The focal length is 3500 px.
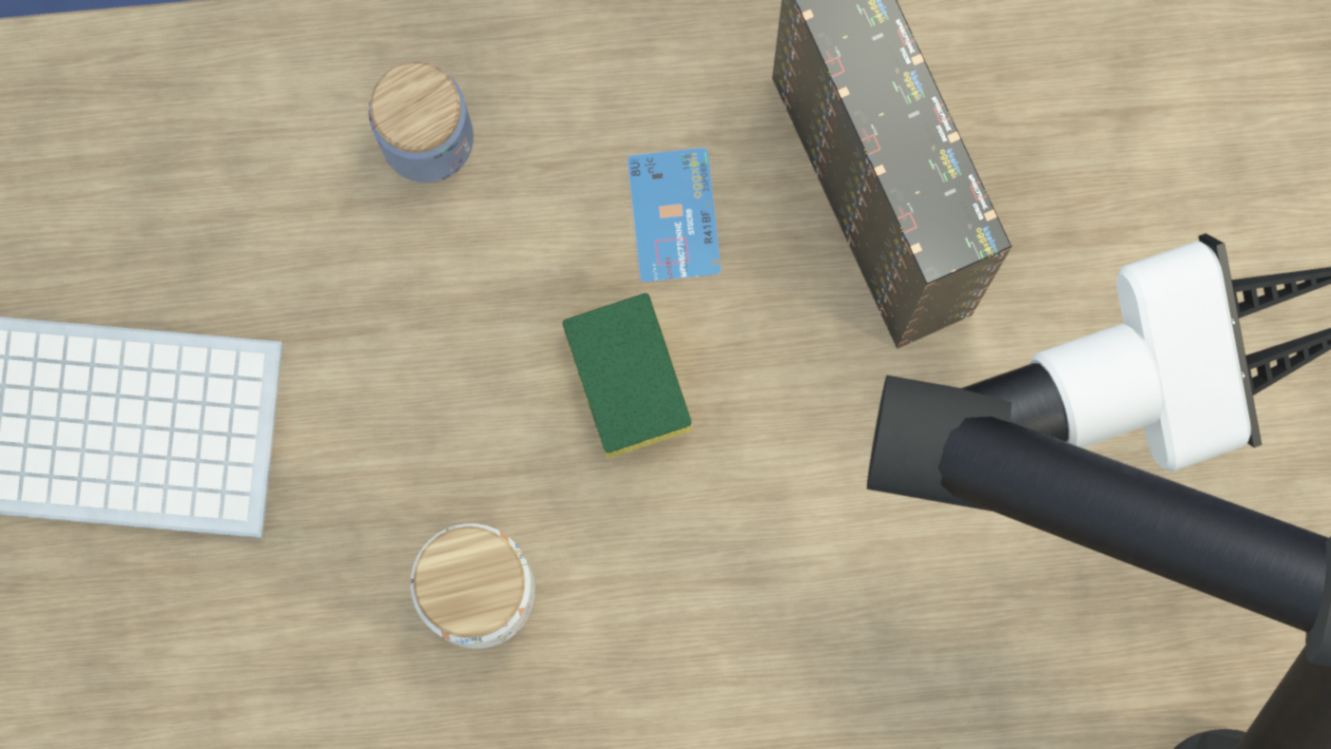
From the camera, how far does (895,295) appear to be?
2.209 m

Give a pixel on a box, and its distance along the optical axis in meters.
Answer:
(889, 161), 2.051 meters

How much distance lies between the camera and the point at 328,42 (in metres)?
2.354

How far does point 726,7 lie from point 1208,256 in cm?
47.1

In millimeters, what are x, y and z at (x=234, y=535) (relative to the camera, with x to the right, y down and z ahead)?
(-284, 106, 2310)

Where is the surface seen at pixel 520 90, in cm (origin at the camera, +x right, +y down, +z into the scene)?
(-9.7, -19.0, 235.0)

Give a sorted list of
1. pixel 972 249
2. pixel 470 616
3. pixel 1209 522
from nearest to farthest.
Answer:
pixel 1209 522, pixel 972 249, pixel 470 616

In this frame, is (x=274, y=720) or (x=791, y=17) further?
(x=274, y=720)

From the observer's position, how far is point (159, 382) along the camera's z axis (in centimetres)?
230.9

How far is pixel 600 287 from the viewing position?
2.333 meters

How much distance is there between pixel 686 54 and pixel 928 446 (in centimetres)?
47.4

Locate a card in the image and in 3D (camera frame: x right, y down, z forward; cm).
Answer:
(674, 215), at (0.6, -10.6, 233.8)

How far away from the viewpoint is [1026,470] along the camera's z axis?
1942 millimetres

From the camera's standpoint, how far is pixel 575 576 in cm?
230.9

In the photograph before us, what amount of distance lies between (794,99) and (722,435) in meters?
0.228

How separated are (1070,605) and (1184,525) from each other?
17.11 inches

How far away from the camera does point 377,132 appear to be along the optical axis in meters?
2.250

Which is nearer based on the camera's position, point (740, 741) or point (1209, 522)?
point (1209, 522)

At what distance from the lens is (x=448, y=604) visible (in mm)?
2210
